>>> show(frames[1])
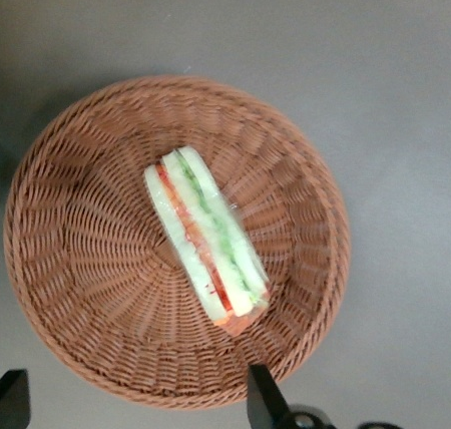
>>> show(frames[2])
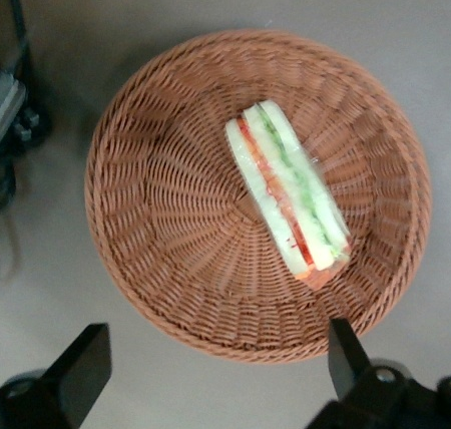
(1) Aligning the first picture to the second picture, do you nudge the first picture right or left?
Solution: right
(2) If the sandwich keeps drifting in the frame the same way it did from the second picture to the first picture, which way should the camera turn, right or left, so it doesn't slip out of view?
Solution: left
